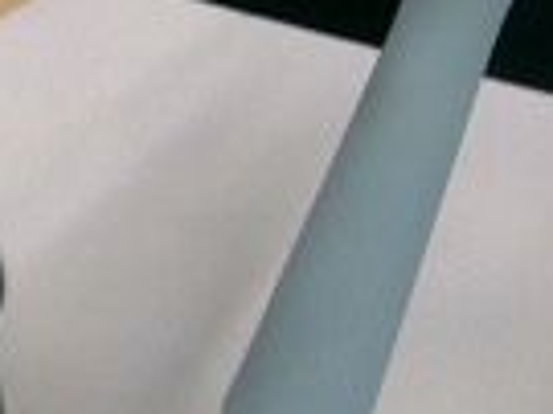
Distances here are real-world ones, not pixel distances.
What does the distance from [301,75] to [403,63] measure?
0.363 metres

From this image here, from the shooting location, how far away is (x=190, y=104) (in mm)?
484

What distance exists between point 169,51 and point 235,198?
147mm

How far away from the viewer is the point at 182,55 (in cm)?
52.8

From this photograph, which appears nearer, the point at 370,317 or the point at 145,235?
the point at 370,317

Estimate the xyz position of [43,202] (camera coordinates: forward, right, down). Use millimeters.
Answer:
(402, -107, -2)

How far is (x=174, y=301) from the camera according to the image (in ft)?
1.176

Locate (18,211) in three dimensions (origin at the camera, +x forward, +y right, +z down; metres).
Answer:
(0.396, -0.117, 0.002)

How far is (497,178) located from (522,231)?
0.137 ft

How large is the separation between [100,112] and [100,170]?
0.052 metres

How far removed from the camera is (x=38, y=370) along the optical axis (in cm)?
32.0

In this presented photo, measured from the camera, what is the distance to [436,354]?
0.351m

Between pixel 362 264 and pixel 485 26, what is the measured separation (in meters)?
0.046

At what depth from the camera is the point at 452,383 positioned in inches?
13.36

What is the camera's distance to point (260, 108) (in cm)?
48.8

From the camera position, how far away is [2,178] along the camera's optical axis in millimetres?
414

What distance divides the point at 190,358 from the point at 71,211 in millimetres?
105

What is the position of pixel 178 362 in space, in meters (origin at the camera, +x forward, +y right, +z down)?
(0.331, -0.037, 0.059)

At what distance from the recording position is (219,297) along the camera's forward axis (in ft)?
1.191
